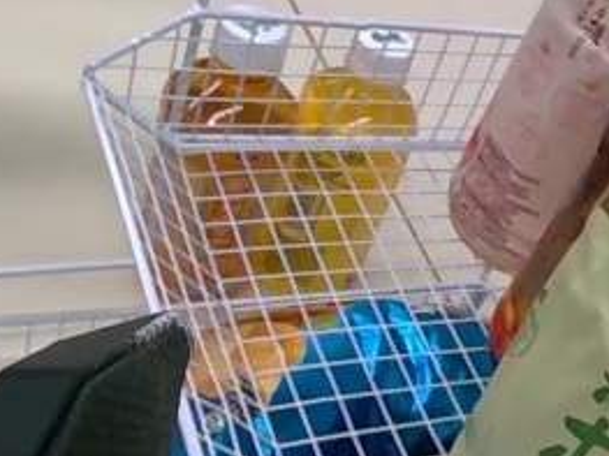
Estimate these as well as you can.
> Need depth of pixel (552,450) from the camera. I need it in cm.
19.3
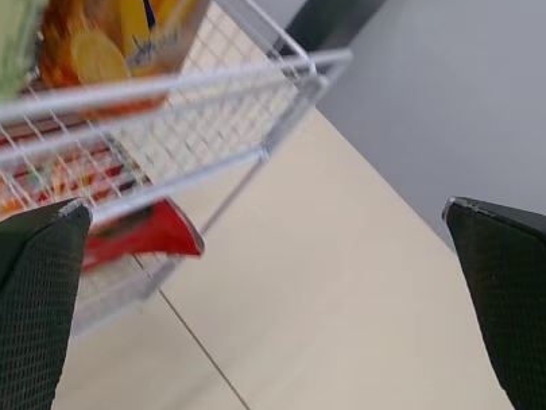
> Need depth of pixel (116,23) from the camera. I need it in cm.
19.0
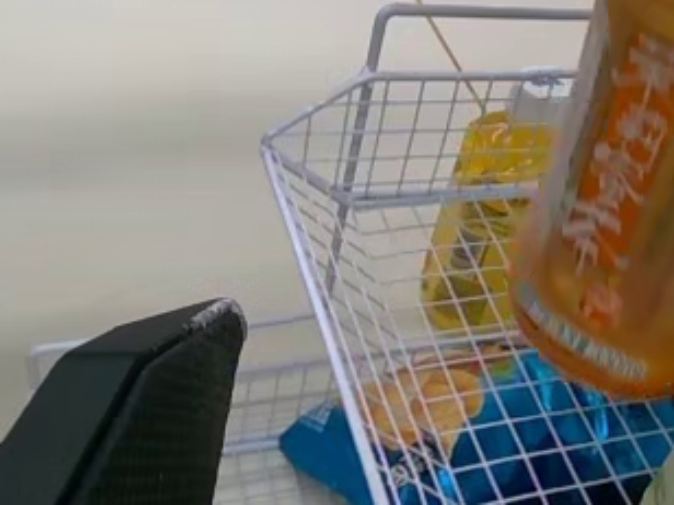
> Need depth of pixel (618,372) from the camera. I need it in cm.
21.4
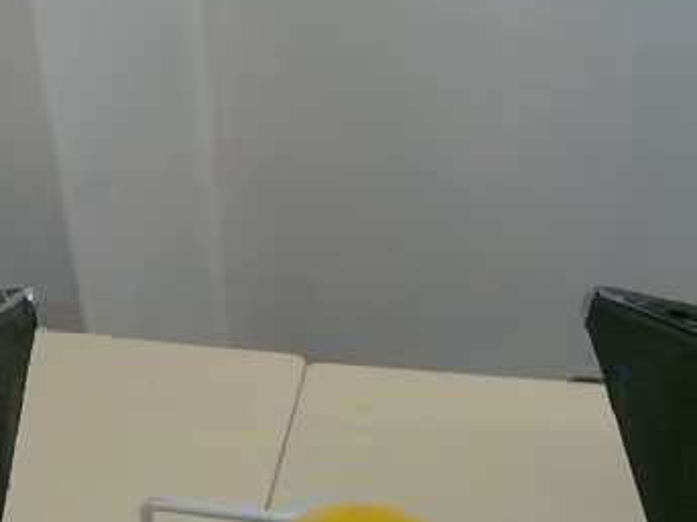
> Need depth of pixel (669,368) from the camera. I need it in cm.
8.7
